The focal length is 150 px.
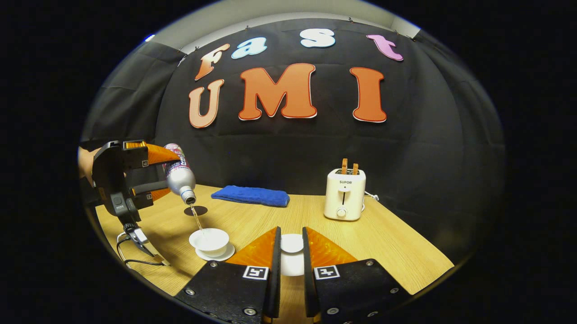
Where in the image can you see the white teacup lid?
(292, 243)

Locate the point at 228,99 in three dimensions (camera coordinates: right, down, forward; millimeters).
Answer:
(-298, -367, 592)

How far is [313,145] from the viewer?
56.6cm

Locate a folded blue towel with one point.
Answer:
(250,195)

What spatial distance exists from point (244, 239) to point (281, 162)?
395 millimetres

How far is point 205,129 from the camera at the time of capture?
65.2 centimetres

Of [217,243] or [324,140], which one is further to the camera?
[324,140]

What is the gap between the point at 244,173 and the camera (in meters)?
0.666

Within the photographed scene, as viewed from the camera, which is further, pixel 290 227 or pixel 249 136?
pixel 249 136

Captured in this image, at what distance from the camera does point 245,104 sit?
583 mm

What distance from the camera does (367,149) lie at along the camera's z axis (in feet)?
1.673

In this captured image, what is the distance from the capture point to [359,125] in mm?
493

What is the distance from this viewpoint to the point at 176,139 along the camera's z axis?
0.717m

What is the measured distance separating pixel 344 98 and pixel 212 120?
63.4 centimetres

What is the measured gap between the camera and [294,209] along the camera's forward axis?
49.0cm

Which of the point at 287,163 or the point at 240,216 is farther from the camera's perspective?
the point at 287,163

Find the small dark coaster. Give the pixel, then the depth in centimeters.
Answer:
(203, 210), 42.5 centimeters

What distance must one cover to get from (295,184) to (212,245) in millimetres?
480

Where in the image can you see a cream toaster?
(345, 193)

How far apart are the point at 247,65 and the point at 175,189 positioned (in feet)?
2.298

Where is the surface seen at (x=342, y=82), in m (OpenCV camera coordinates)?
(0.212, -0.379, 0.456)
